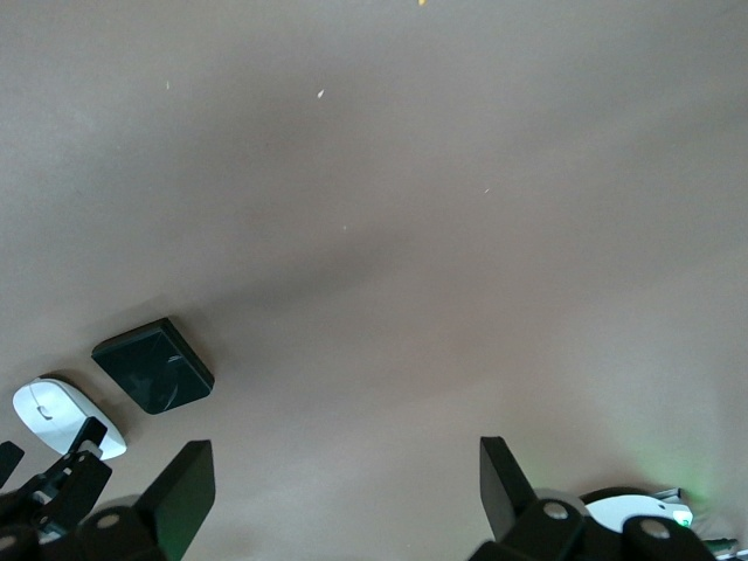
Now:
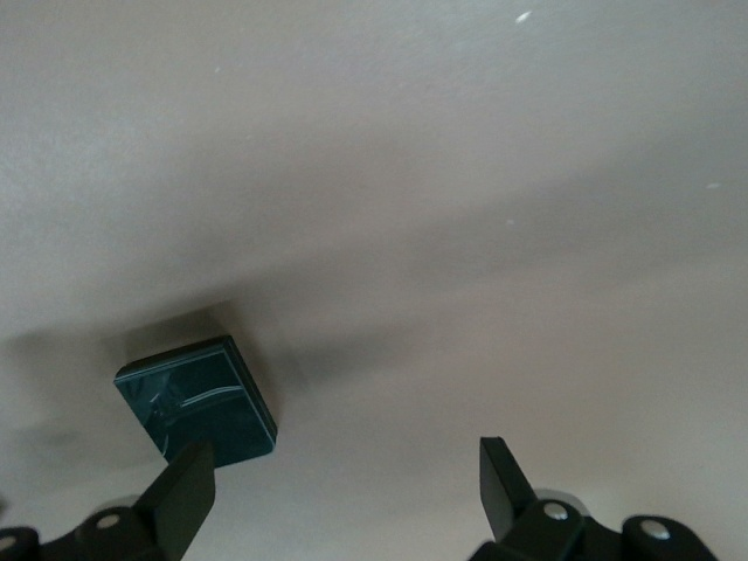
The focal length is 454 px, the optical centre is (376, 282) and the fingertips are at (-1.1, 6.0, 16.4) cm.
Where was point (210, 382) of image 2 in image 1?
[163, 354]
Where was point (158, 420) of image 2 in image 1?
[133, 380]
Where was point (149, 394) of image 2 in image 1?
[123, 364]
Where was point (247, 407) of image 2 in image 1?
[189, 369]
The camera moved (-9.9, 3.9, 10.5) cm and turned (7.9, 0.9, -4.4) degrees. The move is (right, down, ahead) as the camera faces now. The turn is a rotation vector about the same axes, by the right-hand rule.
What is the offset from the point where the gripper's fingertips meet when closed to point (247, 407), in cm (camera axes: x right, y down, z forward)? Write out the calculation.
Match in image 1: (189, 369)
Lens distortion: small
Corrected for the turn = (189, 369) rotated by (-7.9, -0.9, 4.4) degrees = (165, 421)
Parallax in x = 165 - 247 = -82 px
Pixels from centre = 165 - 376 = -211 px
Depth = (focal length * move right - pixels from centre * move ahead) / parallax = (454 * (-9.9) - (-211) * 10.5) / (-82) = (-4494.6 - (-2215.5)) / (-82) = -2279.1 / (-82) = 27.8 cm
Right of the camera = (x - centre x) * depth / focal length = (247 - 376) * 27.8 / 454 = -7.9 cm
Down from the camera = (y - centre y) * depth / focal length = (407 - 282) * 27.8 / 454 = 7.7 cm
Offset = (right, down, depth) - fingertips = (-7.9, 7.7, 27.8) - (-1.1, 6.0, 16.4) = (-6.8, 1.7, 11.4) cm
Would closing now pinch that exact spot? no
